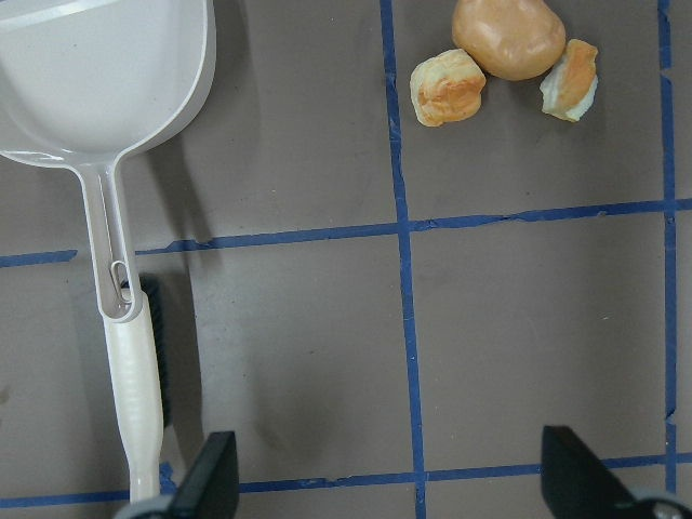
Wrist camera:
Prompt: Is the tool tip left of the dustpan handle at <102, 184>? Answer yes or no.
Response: no

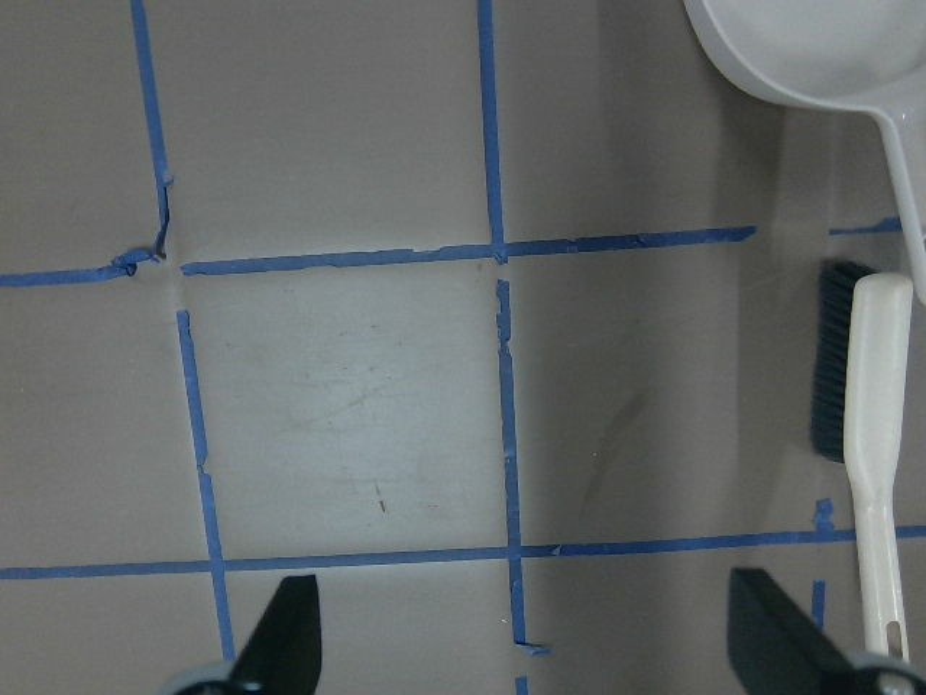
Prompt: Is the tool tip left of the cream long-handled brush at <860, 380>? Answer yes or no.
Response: yes

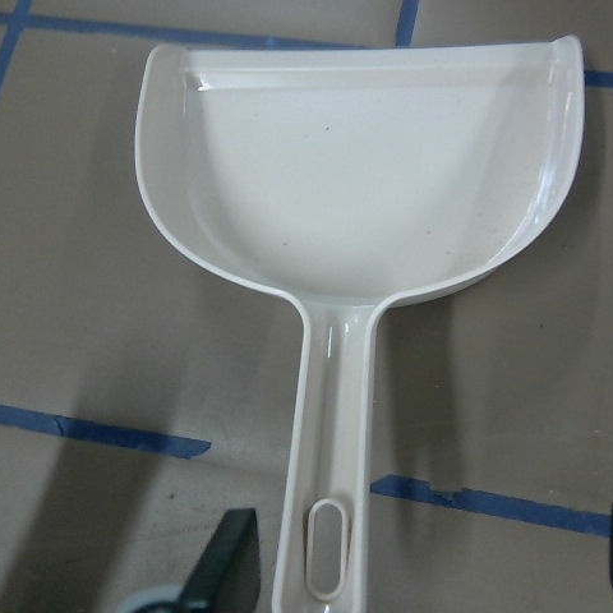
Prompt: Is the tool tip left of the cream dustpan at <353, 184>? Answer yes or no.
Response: no

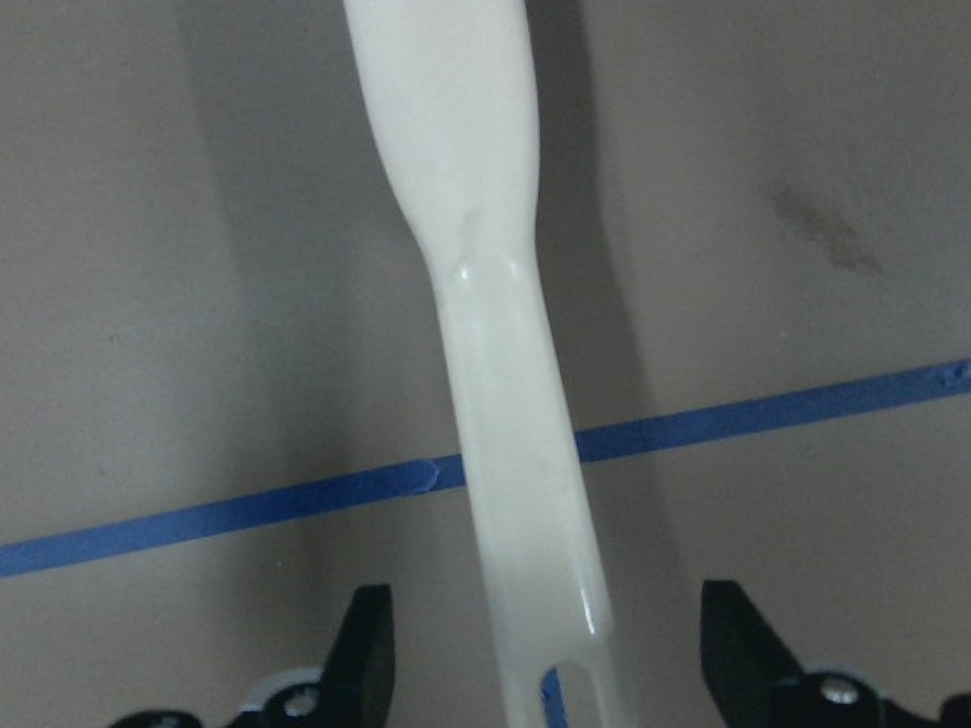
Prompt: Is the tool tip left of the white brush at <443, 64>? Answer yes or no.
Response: no

